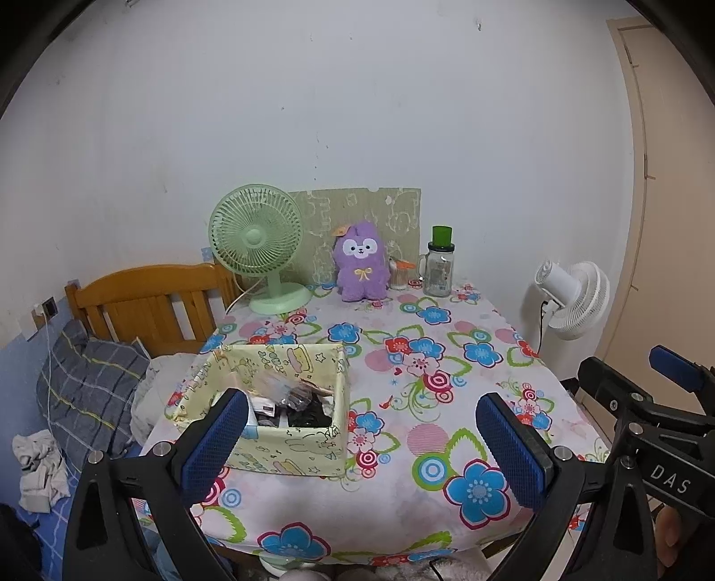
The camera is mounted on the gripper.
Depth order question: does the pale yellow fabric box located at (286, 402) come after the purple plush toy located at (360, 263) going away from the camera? No
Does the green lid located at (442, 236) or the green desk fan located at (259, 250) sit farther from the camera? The green lid
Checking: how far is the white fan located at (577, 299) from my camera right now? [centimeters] 69.0 cm
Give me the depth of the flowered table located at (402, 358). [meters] 0.498 m
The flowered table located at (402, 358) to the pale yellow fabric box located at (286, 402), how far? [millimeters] 260 mm
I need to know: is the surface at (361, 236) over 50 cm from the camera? Yes
